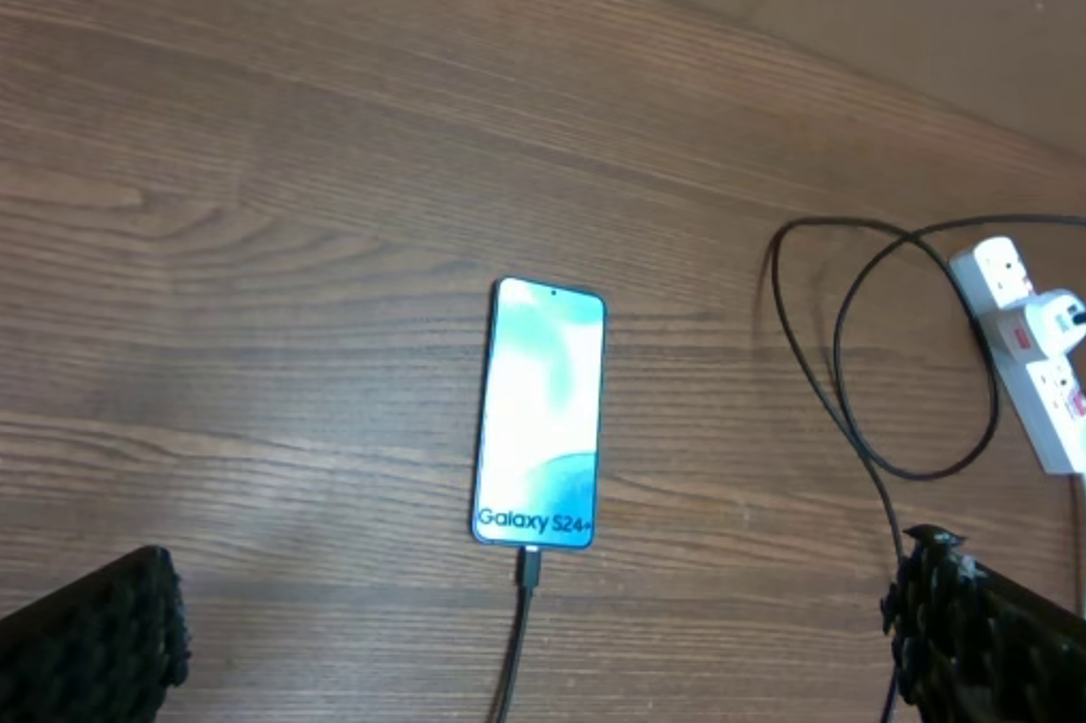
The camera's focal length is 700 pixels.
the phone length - 156 mm
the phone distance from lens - 429 mm
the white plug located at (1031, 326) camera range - 546 mm
